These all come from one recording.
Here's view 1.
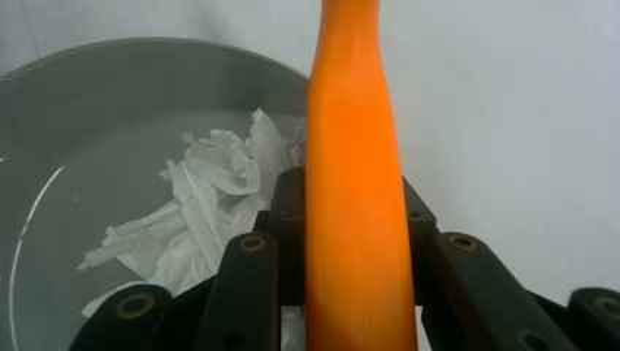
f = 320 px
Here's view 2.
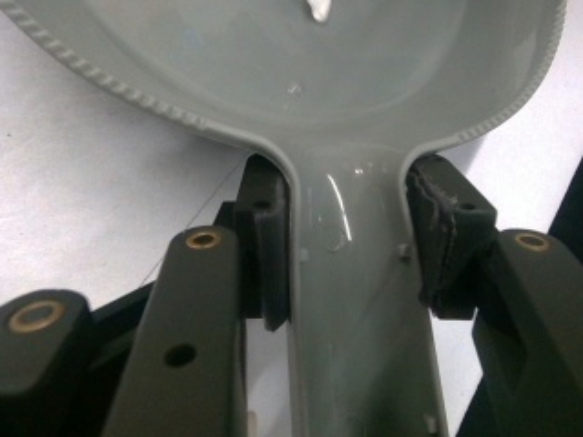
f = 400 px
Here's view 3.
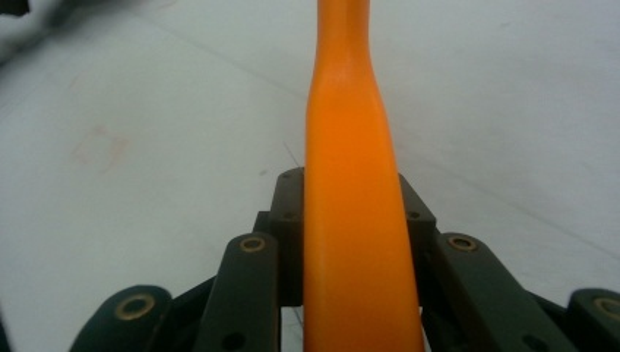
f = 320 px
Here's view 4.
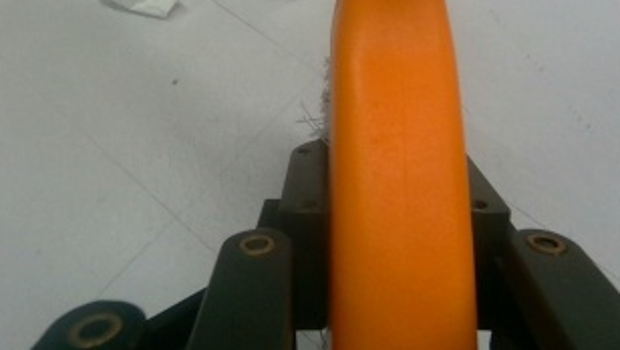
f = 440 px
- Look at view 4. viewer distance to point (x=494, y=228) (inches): 3.0
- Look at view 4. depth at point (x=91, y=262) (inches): 7.1
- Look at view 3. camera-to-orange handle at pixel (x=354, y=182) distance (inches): 3.1
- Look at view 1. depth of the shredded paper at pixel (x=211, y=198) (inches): 5.7
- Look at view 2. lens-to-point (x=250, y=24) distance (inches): 4.8
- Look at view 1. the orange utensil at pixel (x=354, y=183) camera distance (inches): 3.0
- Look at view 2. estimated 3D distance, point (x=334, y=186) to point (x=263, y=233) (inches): 1.0
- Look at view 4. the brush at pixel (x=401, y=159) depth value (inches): 2.9
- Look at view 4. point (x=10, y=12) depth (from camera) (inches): 9.0
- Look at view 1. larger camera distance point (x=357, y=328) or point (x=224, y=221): point (x=224, y=221)
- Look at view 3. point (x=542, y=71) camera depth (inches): 5.6
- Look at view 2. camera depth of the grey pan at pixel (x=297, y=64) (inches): 4.8
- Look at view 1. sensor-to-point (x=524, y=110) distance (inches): 7.0
